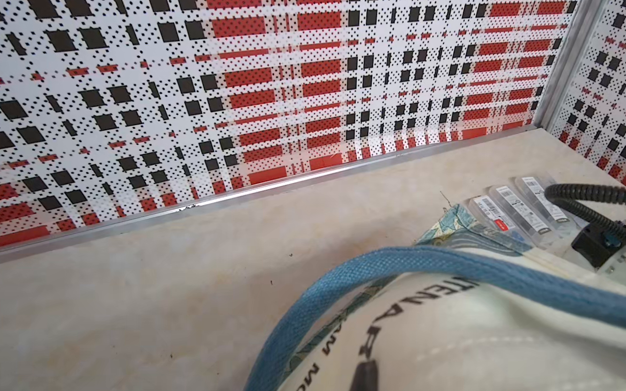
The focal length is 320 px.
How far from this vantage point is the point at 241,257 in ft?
1.643

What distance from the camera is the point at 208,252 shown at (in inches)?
20.21

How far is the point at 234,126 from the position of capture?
1.892 feet

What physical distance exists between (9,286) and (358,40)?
582 mm

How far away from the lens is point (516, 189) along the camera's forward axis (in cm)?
55.1

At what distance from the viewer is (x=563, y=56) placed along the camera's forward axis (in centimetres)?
64.0

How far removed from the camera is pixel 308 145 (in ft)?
2.089

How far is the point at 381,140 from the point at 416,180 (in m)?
0.128

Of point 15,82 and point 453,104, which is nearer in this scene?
point 15,82

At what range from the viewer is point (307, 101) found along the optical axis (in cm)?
58.2

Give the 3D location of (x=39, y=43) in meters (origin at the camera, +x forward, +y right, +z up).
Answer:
(0.444, -0.307, 0.164)

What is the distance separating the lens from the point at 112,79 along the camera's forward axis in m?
0.488

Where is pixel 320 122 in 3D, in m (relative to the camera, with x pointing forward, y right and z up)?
(0.613, 0.019, 0.127)

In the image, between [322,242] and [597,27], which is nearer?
[322,242]

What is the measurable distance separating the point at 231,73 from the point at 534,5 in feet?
1.913

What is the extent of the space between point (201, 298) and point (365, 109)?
1.340 ft

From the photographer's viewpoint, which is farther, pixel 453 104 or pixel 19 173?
pixel 453 104
